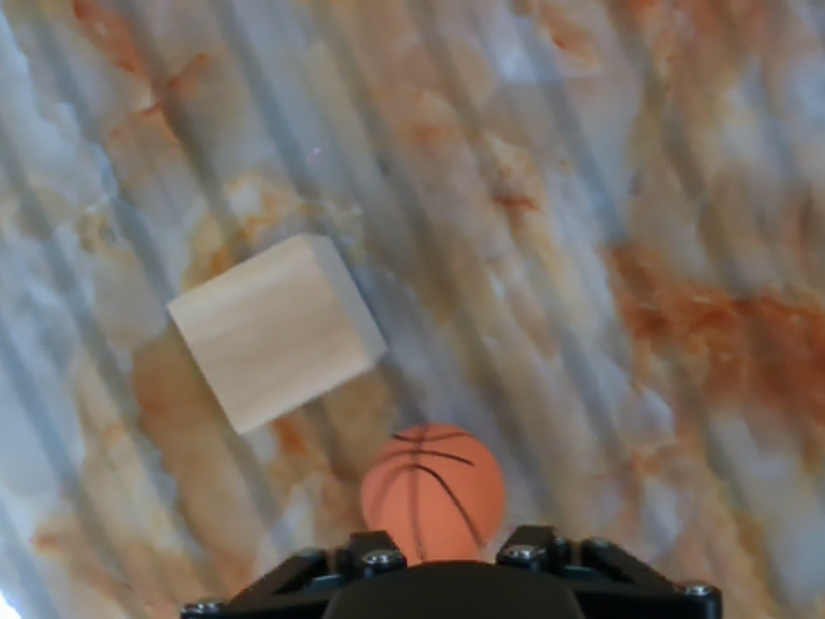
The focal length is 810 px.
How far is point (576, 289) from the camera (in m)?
0.372
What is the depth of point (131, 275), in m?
0.379
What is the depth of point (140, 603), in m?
0.392
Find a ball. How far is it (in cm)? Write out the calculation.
Pixel: (433, 483)
Opposite edges: (363, 499), (502, 486)
Apparent span = sqrt((502 - 363)**2 + (499 - 486)**2) = 140 px
Actual span ~ 5.8 cm
Distance from the camera = focal length * actual span / apparent span = 810 * 5.8 / 140 = 33.6 cm
